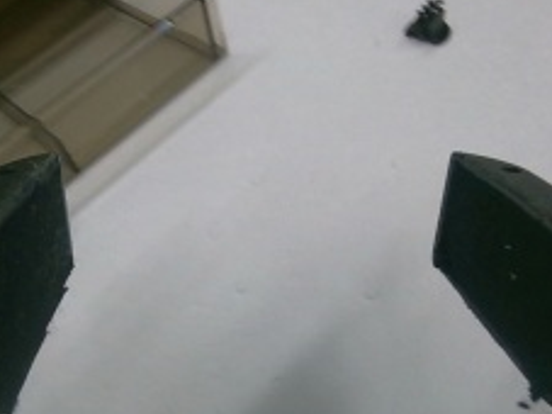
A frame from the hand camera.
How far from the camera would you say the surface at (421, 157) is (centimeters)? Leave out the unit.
17.2

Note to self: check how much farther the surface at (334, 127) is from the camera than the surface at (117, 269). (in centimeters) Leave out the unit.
2.4

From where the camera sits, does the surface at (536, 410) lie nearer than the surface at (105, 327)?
yes

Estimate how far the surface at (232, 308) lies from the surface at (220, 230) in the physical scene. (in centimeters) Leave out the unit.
2.7

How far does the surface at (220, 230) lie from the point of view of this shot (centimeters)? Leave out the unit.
16.4

